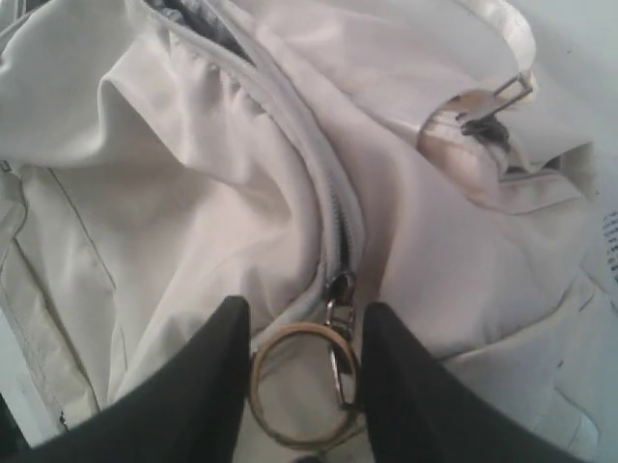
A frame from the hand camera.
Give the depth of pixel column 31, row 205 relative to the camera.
approximately 0.374m
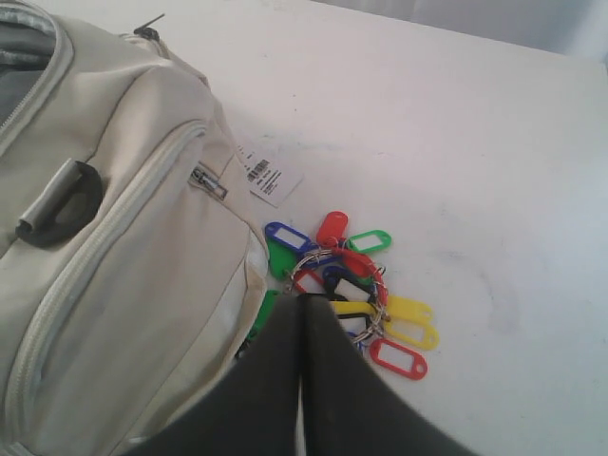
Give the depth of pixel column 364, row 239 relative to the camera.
approximately 0.439m
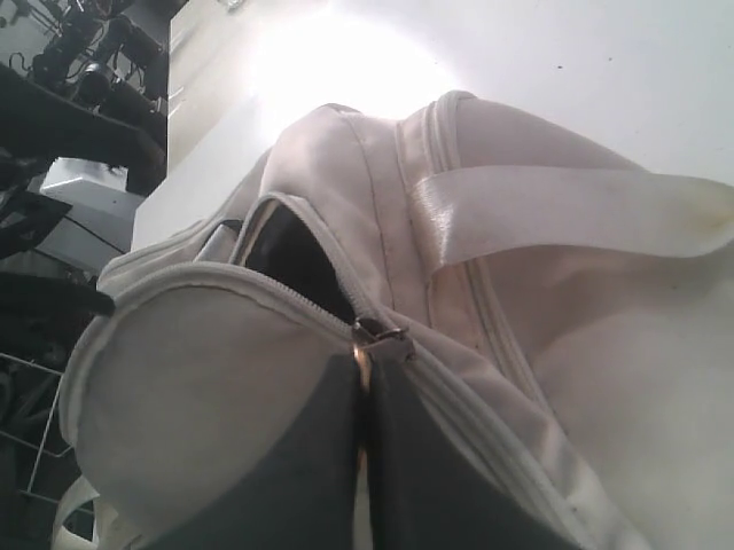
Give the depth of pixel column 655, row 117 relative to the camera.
approximately 0.330m
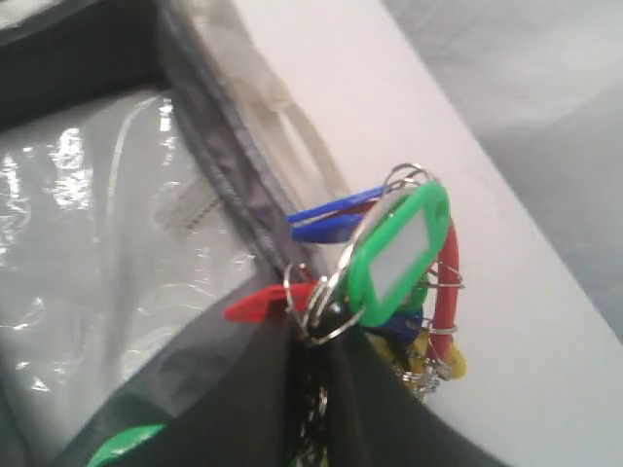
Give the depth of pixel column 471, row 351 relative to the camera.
approximately 0.518m
